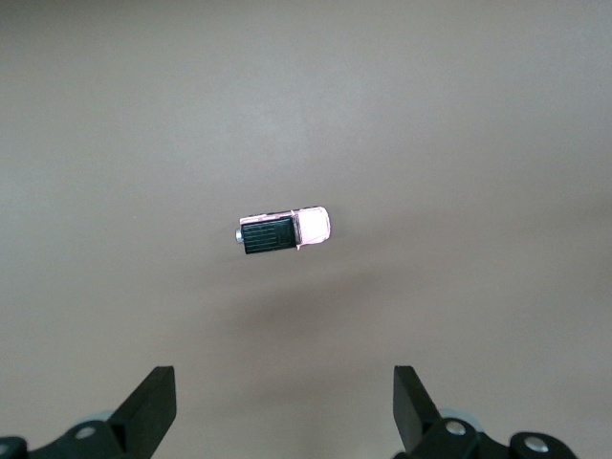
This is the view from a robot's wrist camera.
1. camera to the spot at column 106, row 344 distance pls
Use cm.
57
2. Looking at this photo, what's the depth of the spot at column 306, row 150 (cm)?
53
3. Is the spot at column 457, row 32 nearer than 90 centimeters to the camera or not?
Yep.
4. Let me know the depth of the spot at column 74, row 32. Use cm.
50
5. Give me the depth of the spot at column 366, row 259. Use cm.
56
6. What is the distance between the camera and the spot at column 315, row 149 (cm)?
53
7. What's the depth to the spot at column 311, row 83 (cm)?
52
